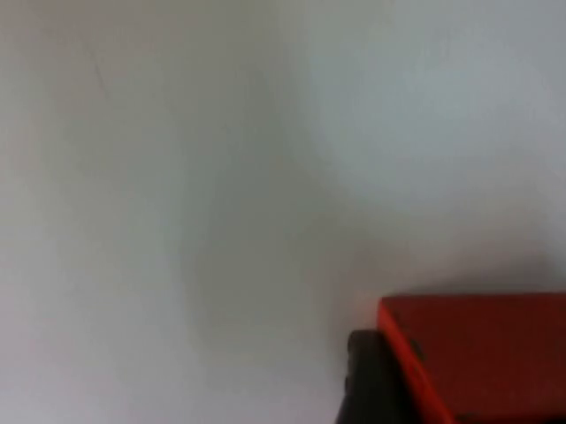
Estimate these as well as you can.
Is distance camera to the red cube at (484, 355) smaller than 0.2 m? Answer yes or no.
Yes
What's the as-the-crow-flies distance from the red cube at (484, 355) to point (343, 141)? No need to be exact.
0.05 m
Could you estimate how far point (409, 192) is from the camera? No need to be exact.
0.12 m
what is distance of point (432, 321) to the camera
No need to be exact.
0.11 m
